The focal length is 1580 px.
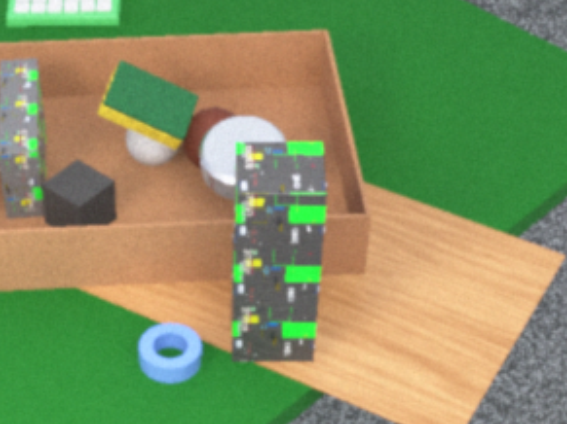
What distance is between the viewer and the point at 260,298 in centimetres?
138.3

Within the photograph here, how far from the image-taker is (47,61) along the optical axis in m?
1.68

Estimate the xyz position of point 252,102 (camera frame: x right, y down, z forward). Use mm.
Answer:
(-34, -120, 1720)

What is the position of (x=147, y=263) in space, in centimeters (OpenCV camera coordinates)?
(-12.9, 4.9, 148.9)

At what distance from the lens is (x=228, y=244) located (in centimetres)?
148.4

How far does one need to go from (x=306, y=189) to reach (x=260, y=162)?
5.1 cm

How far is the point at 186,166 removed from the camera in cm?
163.5

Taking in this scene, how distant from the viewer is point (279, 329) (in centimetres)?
141.0

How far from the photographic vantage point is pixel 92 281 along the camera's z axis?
1.50 m

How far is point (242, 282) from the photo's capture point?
1.37 m

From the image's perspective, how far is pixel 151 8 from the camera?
1.85 meters

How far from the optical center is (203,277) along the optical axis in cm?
151.0

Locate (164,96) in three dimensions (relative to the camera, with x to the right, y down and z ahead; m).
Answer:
(-0.120, -0.117, 1.584)
